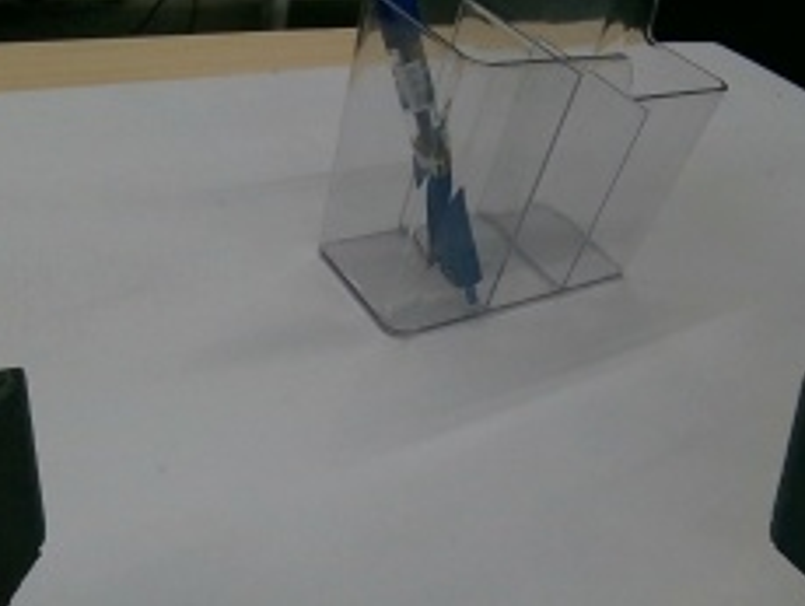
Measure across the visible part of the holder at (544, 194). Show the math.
Real size ≈ 13.1 cm
Edge pixels: (338, 149), (680, 165)
Size in pixels = sqrt((680 - 338)^2 + (165 - 149)^2) = 342 px
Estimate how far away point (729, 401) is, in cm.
28.5
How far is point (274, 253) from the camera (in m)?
0.30
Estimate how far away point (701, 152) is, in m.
0.44
